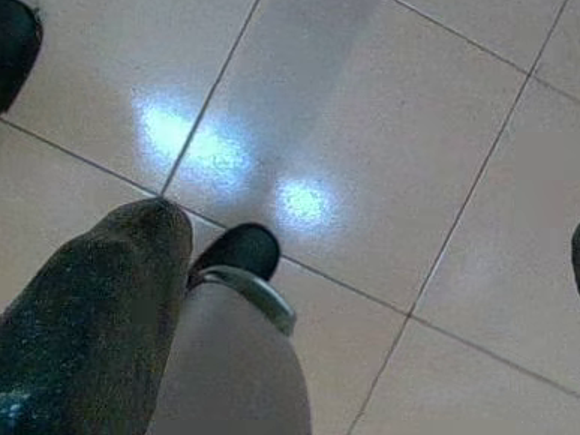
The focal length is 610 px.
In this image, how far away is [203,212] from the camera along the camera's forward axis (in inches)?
24.73

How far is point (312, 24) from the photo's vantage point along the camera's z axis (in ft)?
2.010

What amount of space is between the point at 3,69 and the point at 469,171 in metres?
0.480

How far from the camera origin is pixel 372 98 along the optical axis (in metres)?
0.628

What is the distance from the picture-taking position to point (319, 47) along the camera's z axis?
2.020 ft

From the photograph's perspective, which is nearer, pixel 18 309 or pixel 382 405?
pixel 18 309

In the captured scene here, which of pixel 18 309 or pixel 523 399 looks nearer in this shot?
pixel 18 309

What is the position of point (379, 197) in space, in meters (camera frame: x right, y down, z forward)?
(0.096, -0.022, 0.640)

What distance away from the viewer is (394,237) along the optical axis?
2.120ft

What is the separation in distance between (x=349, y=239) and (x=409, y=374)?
166 mm

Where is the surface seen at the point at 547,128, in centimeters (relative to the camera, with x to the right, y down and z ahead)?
(27.8, -9.6, 63.8)

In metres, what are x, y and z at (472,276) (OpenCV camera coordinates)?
(0.200, 0.064, 0.655)

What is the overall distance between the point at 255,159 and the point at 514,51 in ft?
0.981

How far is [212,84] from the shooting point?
0.618 m

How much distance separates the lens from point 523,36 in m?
0.628

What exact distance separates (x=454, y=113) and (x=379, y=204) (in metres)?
0.126

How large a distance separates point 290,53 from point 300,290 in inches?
9.73

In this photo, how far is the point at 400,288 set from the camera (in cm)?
65.3

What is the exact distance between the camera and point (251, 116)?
623mm
